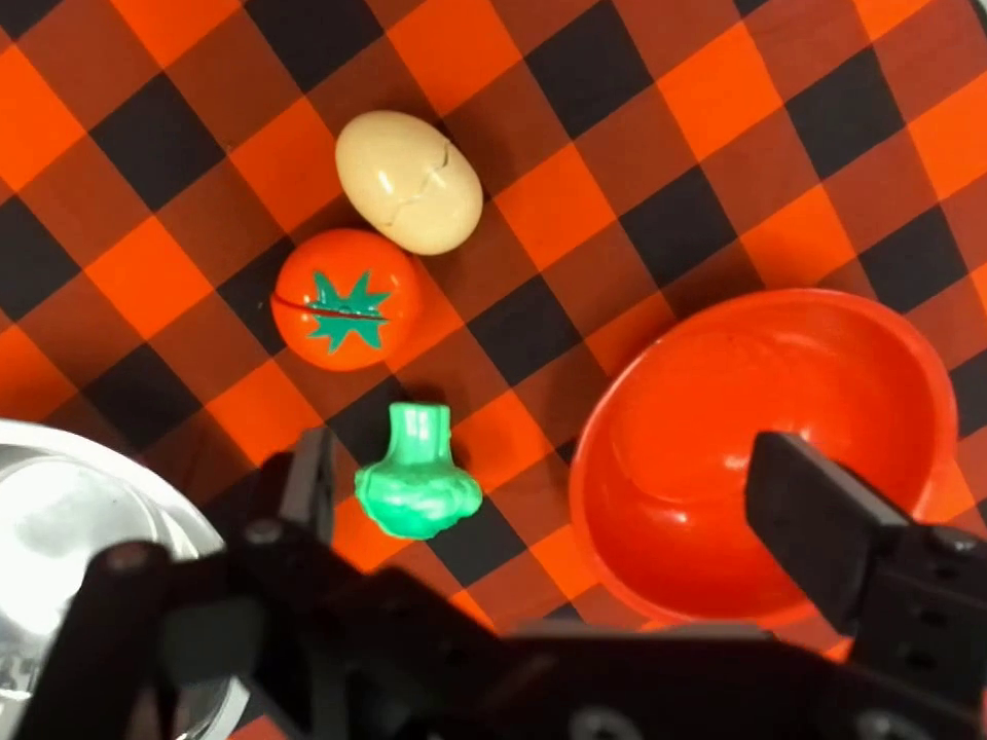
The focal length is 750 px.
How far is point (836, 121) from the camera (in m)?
0.320
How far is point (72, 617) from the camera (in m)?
0.097
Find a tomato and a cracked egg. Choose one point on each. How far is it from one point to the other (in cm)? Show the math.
Tomato: at (350, 298), depth ≈ 28.9 cm
Cracked egg: at (410, 183), depth ≈ 28.3 cm
Difference in the image plane ≈ 4.9 cm
Depth difference = 28.9 - 28.3 = 0.6 cm
Total distance = √(difference in the image plane² + depth difference²) = √(4.9² + 0.6²) = 4.9 cm
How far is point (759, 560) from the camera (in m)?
0.354
